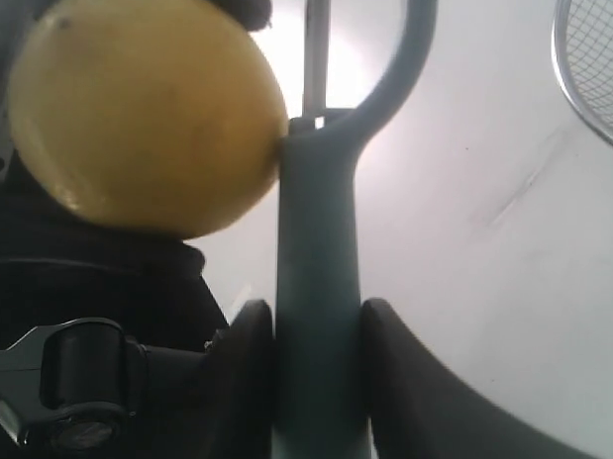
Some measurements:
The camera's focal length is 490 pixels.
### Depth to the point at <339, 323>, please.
roughly 10.2 centimetres

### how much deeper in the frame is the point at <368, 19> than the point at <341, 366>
roughly 39.9 centimetres

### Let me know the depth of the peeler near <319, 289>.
roughly 10.3 centimetres

